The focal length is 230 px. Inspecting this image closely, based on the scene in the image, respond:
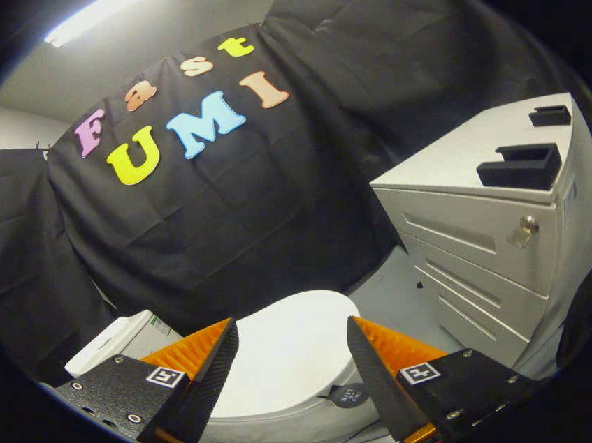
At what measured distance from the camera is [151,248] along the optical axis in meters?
0.947

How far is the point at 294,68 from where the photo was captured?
99.0 cm

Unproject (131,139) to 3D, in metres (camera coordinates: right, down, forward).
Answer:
(-0.864, -0.502, 0.909)

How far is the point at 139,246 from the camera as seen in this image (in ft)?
3.054

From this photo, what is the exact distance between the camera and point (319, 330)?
13.33 inches

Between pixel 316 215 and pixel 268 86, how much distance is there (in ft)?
2.785

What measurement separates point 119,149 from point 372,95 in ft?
4.262

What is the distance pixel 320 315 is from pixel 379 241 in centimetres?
94.3

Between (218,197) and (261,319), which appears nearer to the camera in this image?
(261,319)

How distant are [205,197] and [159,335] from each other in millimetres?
729

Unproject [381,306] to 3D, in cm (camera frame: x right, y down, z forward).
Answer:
(37.3, 42.0, 87.7)

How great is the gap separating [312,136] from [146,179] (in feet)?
2.875

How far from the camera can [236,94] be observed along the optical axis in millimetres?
1019

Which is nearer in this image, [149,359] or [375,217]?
[149,359]

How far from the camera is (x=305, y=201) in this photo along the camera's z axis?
1103mm

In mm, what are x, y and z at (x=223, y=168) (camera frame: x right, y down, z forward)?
(-343, -290, 1020)

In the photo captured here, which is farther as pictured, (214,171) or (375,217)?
(375,217)

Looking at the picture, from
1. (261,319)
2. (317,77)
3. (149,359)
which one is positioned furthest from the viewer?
(317,77)

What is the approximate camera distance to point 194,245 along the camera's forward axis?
99.7cm

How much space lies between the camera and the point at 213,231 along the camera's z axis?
101.6 centimetres

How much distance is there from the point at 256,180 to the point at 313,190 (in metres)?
0.281

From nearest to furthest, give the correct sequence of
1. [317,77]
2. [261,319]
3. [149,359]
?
[149,359] → [261,319] → [317,77]

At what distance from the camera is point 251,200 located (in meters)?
1.049
